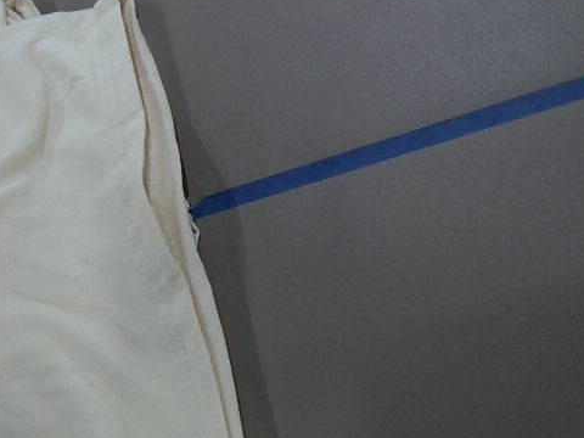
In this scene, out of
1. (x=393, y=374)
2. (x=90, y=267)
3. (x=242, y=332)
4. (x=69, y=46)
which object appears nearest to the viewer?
(x=393, y=374)

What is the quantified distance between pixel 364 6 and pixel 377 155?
0.080 metres

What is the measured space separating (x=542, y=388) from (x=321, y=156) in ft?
0.459

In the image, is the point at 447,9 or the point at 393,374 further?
the point at 447,9

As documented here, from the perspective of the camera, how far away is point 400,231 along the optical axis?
0.824 feet

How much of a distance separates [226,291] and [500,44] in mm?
173

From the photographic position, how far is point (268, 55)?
0.962 feet

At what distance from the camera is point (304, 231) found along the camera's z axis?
0.868 feet

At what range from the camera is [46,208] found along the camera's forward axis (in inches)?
11.80

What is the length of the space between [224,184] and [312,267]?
0.206 feet

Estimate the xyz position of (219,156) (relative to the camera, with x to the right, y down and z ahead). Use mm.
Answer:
(-37, -32, 288)

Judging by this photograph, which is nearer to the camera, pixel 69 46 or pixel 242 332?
pixel 242 332

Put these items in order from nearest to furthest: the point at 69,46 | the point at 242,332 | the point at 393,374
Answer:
the point at 393,374 < the point at 242,332 < the point at 69,46

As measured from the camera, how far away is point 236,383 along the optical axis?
0.847ft

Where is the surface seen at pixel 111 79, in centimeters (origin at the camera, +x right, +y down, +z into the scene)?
(-9.7, -7.5, 30.9)

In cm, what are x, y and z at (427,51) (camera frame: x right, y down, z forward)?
(6.5, -8.1, 26.7)

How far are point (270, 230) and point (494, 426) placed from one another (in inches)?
5.10

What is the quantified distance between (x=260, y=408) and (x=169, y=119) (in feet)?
0.495

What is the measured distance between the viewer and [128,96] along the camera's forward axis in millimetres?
302

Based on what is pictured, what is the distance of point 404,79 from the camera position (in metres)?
0.267

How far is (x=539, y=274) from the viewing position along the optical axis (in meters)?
0.230

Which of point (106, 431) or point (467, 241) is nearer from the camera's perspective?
point (467, 241)

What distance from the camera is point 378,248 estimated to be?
0.829 feet
